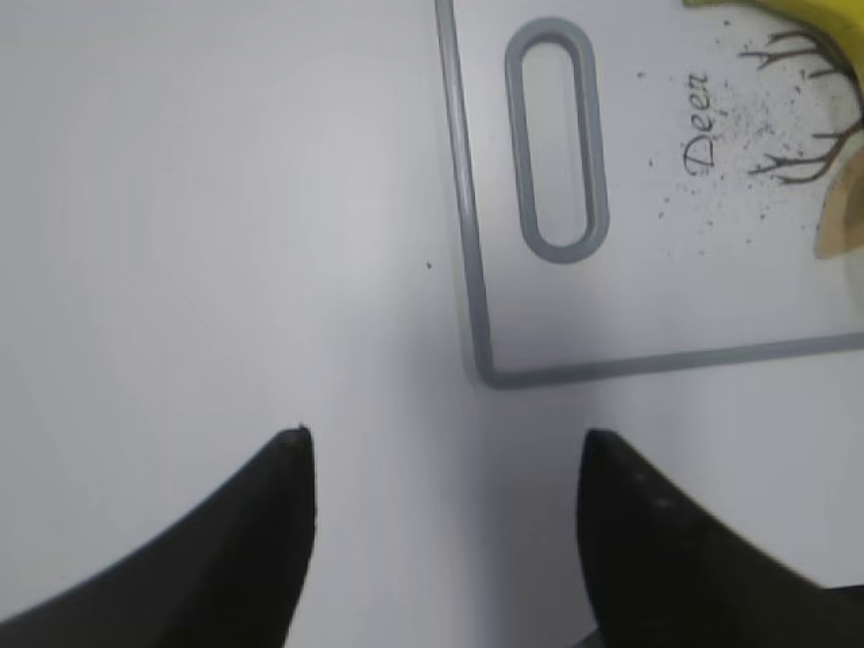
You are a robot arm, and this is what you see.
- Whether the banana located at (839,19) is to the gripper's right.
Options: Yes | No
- Yes
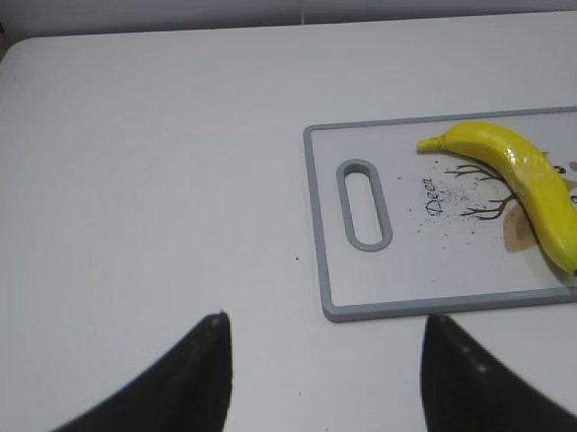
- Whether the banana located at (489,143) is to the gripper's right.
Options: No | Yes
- Yes
